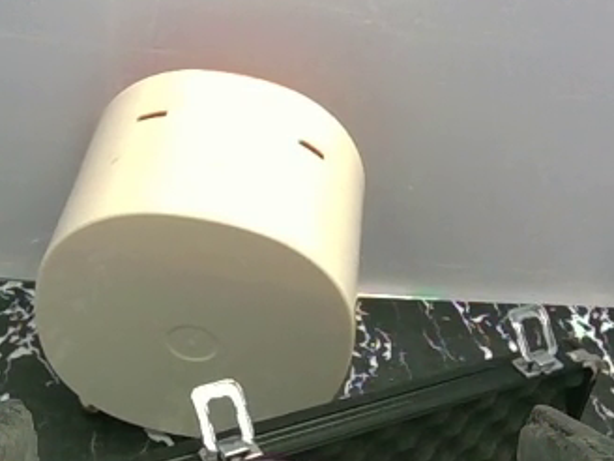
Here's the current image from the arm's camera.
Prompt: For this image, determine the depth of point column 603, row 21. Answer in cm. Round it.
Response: About 70 centimetres.

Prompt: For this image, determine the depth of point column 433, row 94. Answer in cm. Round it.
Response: About 72 centimetres.

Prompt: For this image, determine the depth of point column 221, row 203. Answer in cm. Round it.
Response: About 51 centimetres.

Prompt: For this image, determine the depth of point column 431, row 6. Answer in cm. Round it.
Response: About 67 centimetres.

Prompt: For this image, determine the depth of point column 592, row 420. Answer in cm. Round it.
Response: About 77 centimetres.

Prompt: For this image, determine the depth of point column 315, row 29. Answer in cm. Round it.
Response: About 67 centimetres.

